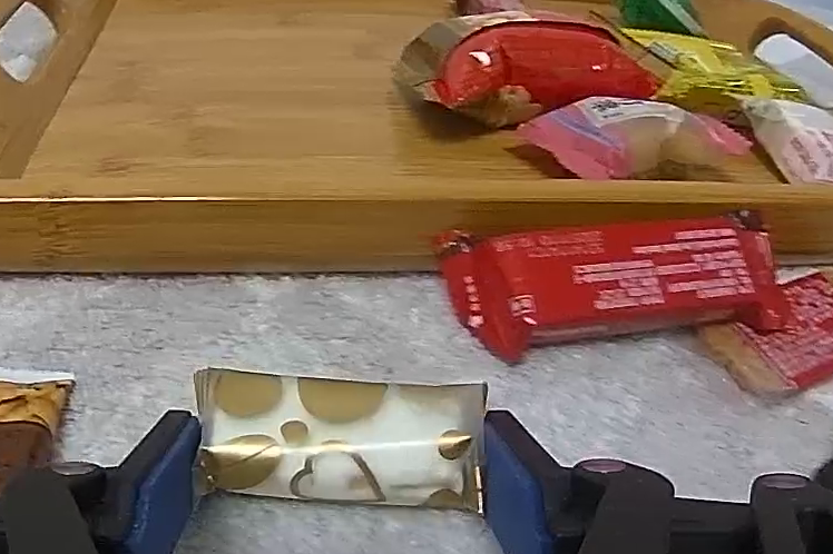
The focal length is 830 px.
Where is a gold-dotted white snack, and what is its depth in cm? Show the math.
Pixel: (342, 455)
Endpoints: (334, 503), (341, 379)
Apparent size = √((341 − 334)² + (503 − 379)²) = 124 px
Physical size ≈ 2.3 cm
Distance from the camera = focal length × physical size ÷ apparent size = 830 × 2.3 ÷ 124 = 15.4 cm
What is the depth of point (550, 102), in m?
0.269
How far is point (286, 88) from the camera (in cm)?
30.3
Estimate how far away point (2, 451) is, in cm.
15.3
